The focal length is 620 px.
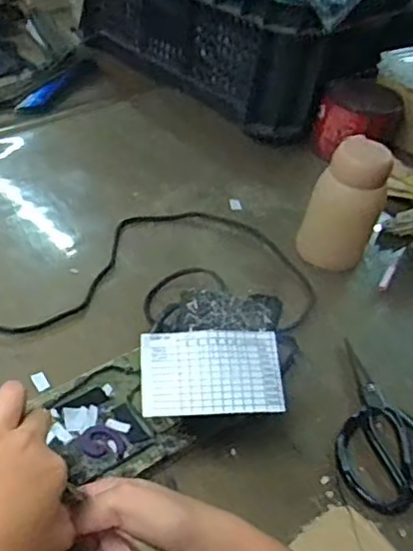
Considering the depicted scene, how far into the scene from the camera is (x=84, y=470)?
469 millimetres

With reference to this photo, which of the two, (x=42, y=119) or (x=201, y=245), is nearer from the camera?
(x=201, y=245)

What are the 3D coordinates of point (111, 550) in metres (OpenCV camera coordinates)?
(-0.066, 0.189, 0.412)

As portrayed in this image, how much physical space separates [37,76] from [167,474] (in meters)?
0.771

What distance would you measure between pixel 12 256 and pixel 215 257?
23.4cm

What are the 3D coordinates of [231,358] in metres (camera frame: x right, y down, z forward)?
(0.017, 0.063, 0.470)

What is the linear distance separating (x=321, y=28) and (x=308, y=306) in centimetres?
38.5

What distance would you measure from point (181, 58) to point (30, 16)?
369 mm

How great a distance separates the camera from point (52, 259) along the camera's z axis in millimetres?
692

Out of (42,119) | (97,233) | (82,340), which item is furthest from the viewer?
(42,119)

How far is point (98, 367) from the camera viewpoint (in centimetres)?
55.4

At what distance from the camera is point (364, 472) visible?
544 mm

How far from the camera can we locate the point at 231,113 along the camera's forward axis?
999mm

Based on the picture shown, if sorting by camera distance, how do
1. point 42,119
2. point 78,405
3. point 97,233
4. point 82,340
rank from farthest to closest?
point 42,119, point 97,233, point 82,340, point 78,405

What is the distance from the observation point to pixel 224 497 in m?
0.507

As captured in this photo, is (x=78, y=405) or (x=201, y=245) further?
(x=201, y=245)

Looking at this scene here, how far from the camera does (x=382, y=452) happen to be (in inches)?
22.05

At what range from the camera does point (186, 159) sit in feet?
3.055

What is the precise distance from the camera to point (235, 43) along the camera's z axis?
3.070 feet

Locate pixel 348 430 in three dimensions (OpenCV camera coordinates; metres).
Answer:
(0.122, 0.138, 0.569)

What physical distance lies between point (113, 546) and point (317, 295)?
0.388 m

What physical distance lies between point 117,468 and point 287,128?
2.103 ft
